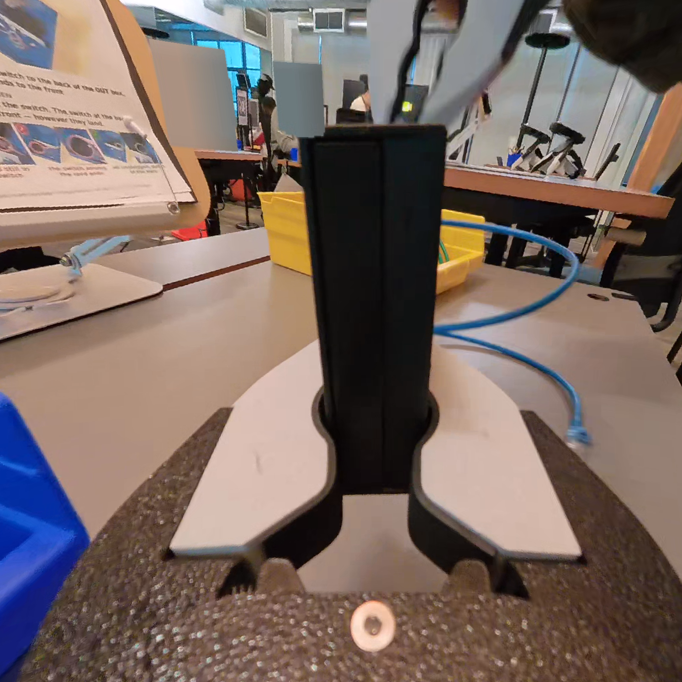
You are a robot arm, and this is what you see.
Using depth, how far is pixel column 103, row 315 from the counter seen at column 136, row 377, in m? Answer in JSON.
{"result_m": 0.140}
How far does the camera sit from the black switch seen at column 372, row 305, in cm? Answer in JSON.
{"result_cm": 7.2}
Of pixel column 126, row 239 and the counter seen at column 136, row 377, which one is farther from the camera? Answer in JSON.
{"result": "pixel column 126, row 239"}
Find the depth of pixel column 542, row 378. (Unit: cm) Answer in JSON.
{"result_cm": 34.4}
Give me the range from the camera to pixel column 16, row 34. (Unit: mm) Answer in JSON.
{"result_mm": 352}
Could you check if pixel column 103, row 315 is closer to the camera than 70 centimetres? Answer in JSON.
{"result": true}
